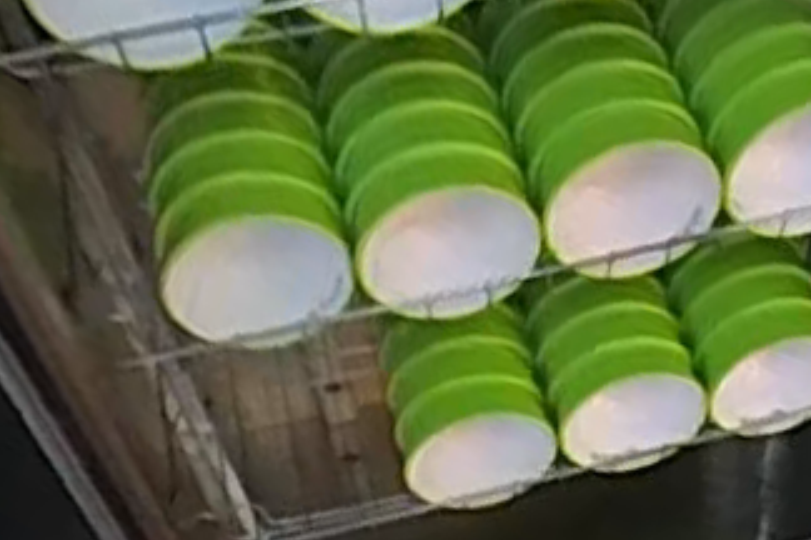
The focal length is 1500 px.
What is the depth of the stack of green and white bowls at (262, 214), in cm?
90.3
